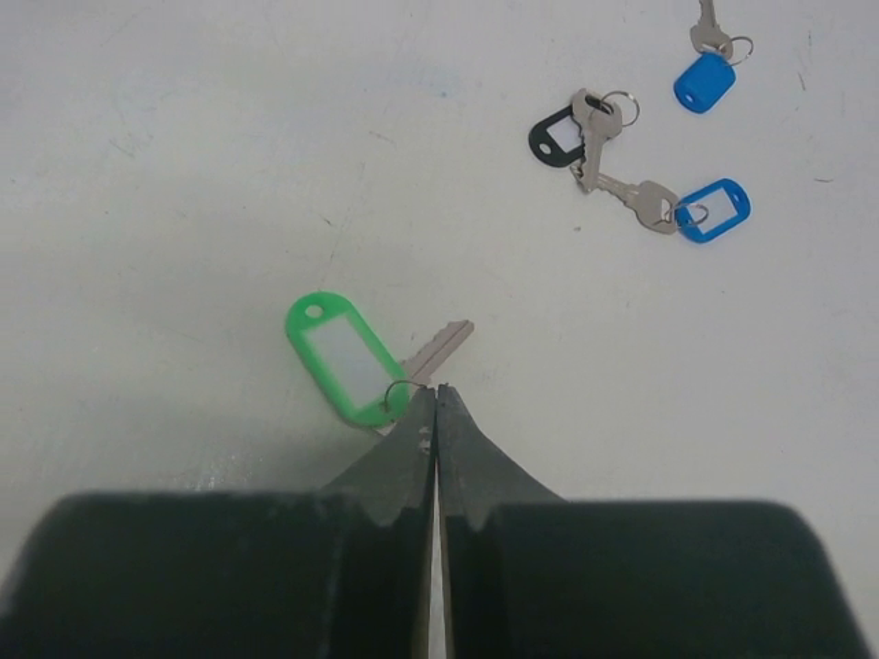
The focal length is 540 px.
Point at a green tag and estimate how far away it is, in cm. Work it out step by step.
Pixel: (352, 367)
Edges: (317, 382), (376, 337)
Size in pixels = √((376 - 317)² + (382 - 337)²) = 74 px
Physical size ≈ 2.4 cm
Depth = focal length × physical size / size in pixels = 540 × 2.4 / 74 = 17.5 cm
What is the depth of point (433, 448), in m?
0.102
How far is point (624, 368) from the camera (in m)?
0.199
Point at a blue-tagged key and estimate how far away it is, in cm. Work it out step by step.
Pixel: (728, 188)
Edges: (702, 190), (723, 233)
Size in pixels = √((723 - 702)² + (233 - 190)²) = 48 px
Physical size ≈ 2.2 cm
Depth = focal length × physical size / size in pixels = 540 × 2.2 / 48 = 24.8 cm
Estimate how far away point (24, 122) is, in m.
0.163
